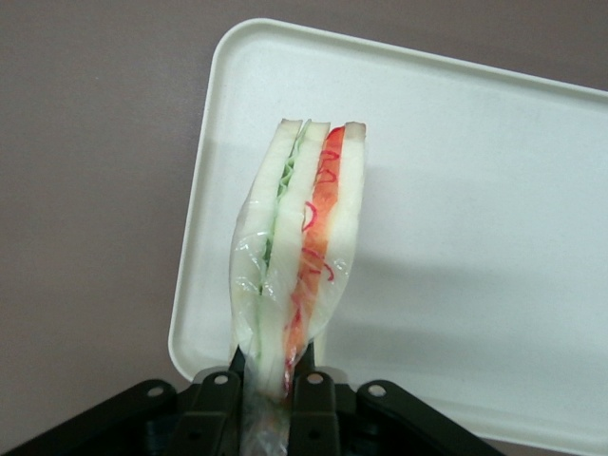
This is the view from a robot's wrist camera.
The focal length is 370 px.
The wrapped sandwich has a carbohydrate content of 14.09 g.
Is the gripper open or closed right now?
Closed around the wrapped item
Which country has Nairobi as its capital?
Kenya
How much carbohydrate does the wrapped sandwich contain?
14.09 g
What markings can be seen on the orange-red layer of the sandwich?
There are thin, curly pinkish-red squiggles on it.
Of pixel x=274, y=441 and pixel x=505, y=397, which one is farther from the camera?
Pixel x=505, y=397 is deeper.
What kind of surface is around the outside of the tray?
It is a plain, flat grey-brown surface.
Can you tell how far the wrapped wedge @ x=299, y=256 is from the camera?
About 157 mm from the camera.
